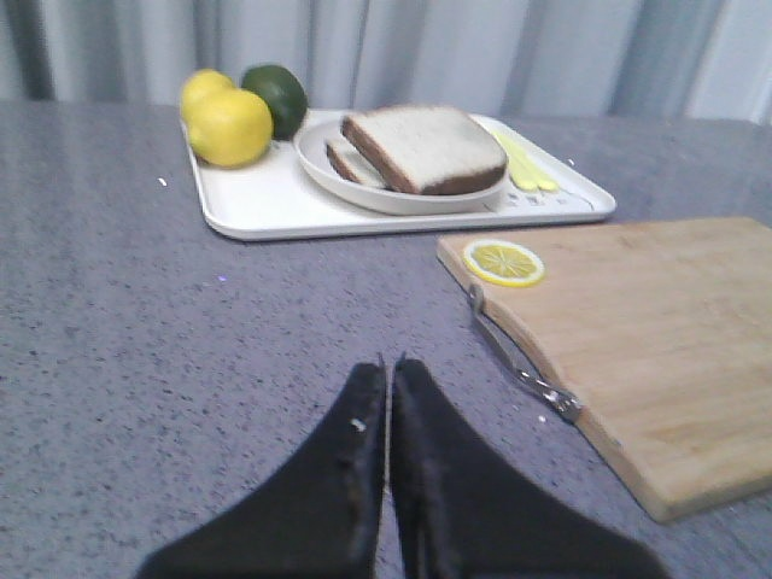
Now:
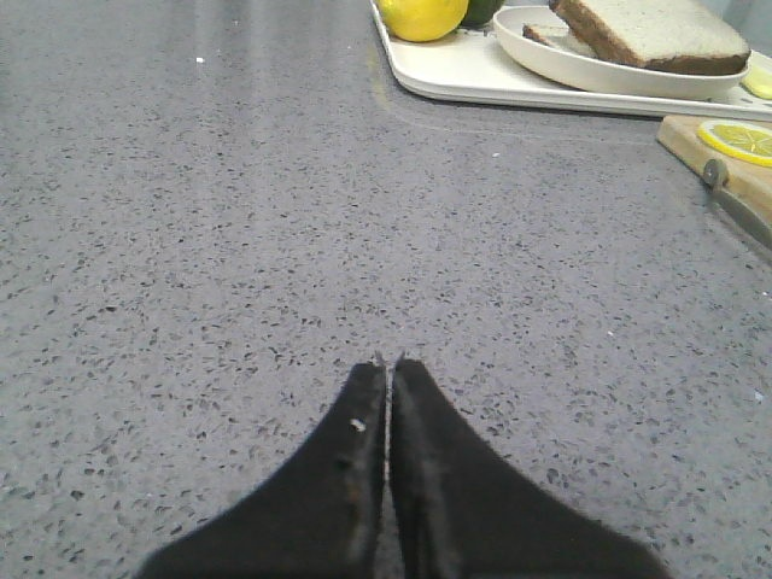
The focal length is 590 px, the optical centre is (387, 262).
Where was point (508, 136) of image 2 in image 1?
[312, 275]
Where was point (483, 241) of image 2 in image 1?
[285, 409]
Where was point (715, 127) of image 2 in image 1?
[476, 249]
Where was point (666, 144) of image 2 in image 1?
[443, 262]
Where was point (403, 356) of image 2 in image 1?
hidden
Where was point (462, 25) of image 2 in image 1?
[272, 139]
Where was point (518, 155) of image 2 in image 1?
[320, 296]
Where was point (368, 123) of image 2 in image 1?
[182, 282]
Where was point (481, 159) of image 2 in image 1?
[287, 308]
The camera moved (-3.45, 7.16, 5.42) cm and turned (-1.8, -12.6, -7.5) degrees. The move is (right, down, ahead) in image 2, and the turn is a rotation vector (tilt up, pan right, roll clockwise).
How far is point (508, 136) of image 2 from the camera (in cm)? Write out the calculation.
In image 1: (312, 275)
Lens distortion: small
Corrected for the turn = (312, 275) rotated by (1.8, 12.6, 7.5) degrees = (442, 255)
Shift in y = 255 − 136 = 119 px
Pixels from centre = 255 − 262 = -7 px
Depth = (focal length × move down − pixels from centre × move ahead) ÷ shift = (590 × 7.16 − (-7) × 5.42) ÷ 119 = (4224.4 − (-37.94)) ÷ 119 = 4262.34 ÷ 119 = 35.8 cm
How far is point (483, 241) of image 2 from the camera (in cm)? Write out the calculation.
In image 1: (285, 409)
Lens distortion: small
Corrected for the turn = (285, 409) rotated by (1.8, 12.6, 7.5) degrees = (399, 381)
Shift in y = 381 − 241 = 140 px
Pixels from centre = 381 − 262 = 119 px
Depth = (focal length × move down − pixels from centre × move ahead) ÷ shift = (590 × 7.16 − 119 × 5.42) ÷ 140 = (4224.4 − 644.98) ÷ 140 = 3579.42 ÷ 140 = 25.6 cm
